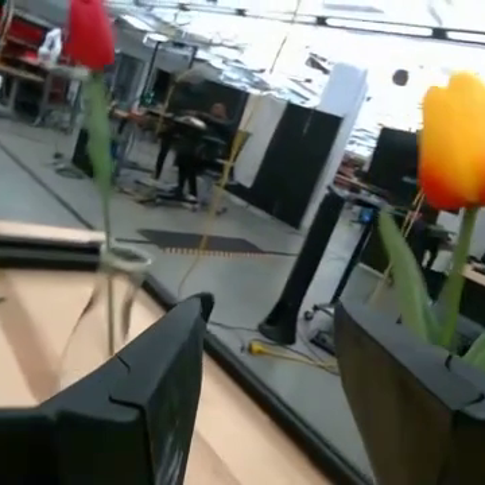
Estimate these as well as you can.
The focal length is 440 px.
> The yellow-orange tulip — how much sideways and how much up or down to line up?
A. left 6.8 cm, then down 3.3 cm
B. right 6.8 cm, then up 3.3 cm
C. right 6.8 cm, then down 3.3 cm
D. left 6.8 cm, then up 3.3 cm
B
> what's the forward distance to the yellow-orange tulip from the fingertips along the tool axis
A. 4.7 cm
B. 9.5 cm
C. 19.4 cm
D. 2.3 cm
A
